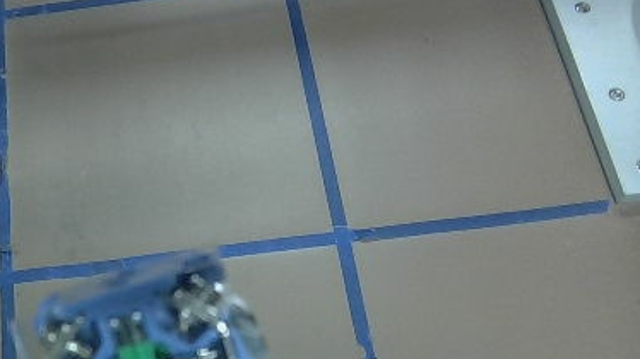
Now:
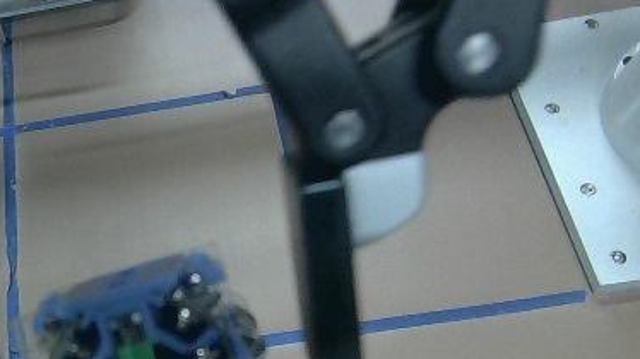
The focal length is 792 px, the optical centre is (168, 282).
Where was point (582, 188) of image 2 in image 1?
[610, 93]
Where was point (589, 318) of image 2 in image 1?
[611, 229]
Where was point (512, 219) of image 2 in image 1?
[535, 124]
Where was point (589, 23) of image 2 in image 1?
out of view
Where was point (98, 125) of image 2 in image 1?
[95, 13]
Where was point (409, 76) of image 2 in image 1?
moved
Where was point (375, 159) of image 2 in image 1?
moved
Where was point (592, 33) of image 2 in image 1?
out of view
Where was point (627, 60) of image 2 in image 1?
out of view
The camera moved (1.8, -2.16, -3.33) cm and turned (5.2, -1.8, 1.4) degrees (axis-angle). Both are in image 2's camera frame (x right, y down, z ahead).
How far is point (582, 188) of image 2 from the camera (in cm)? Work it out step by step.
In image 1: (610, 93)
Lens distortion: small
Without the rotation = (610, 93) rotated by (-5.2, 1.8, -1.4) degrees = (631, 154)
Shift in x = 631 − 582 = 49 px
Pixels from centre = 631 − 168 = 463 px
Depth = (focal length × move right − pixels from centre × move ahead) / shift = (792 × 1.8 − 463 × (-3.33)) / 49 = (1425.6 − (-1541.79)) / 49 = 2967.39 / 49 = 60.6 cm
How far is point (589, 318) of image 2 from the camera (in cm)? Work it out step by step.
In image 1: (611, 229)
Lens distortion: small
Without the rotation = (611, 229) rotated by (-5.2, 1.8, -1.4) degrees = (642, 289)
Shift in x = 642 − 589 = 53 px
Pixels from centre = 642 − 168 = 474 px
Depth = (focal length × move right − pixels from centre × move ahead) / shift = (792 × 1.8 − 474 × (-3.33)) / 53 = (1425.6 − (-1578.42)) / 53 = 3004.02 / 53 = 56.7 cm
